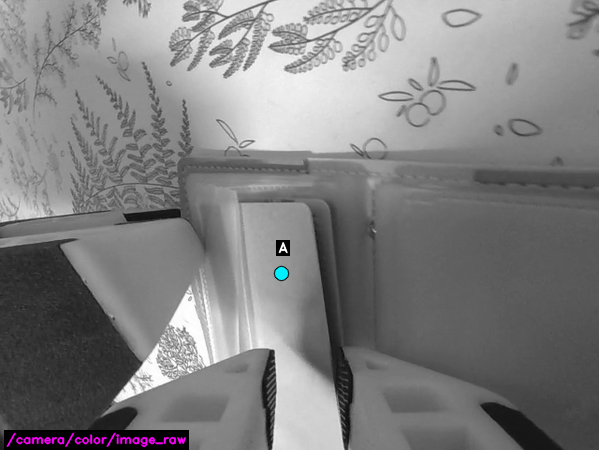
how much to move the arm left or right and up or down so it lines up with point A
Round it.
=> 1 cm left, then 2 cm up
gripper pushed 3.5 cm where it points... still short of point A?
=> no
